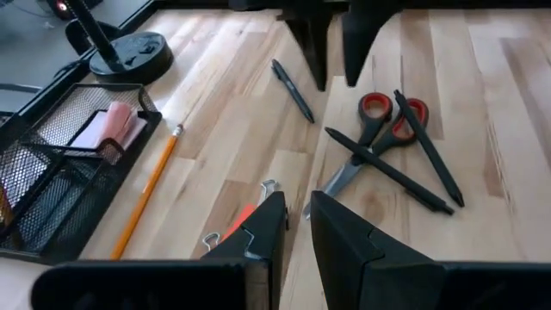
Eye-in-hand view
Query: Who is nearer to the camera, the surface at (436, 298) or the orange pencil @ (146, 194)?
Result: the surface at (436, 298)
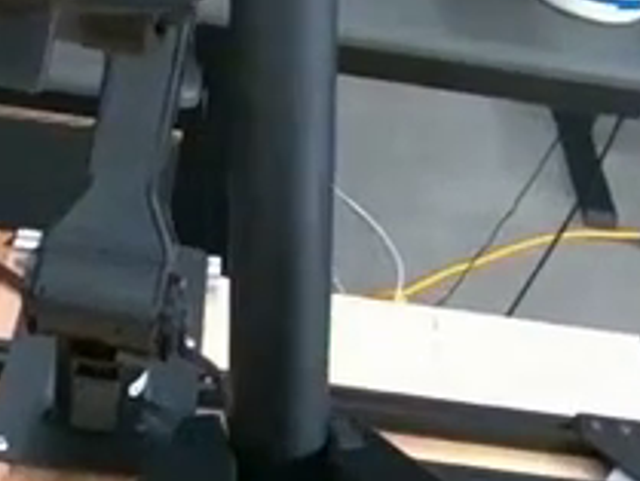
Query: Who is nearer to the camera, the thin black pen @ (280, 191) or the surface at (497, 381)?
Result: the thin black pen @ (280, 191)
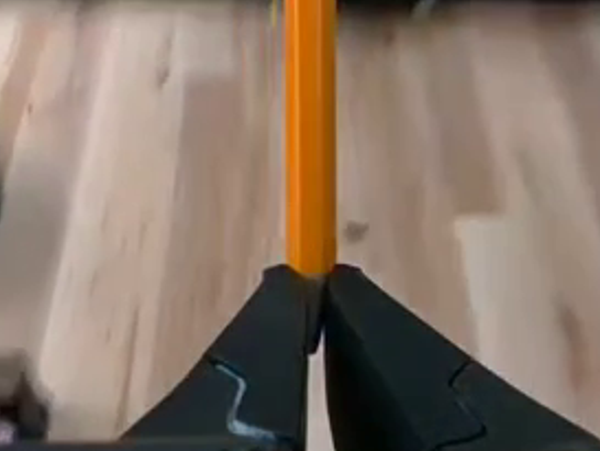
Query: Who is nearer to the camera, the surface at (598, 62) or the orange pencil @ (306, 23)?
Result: the orange pencil @ (306, 23)
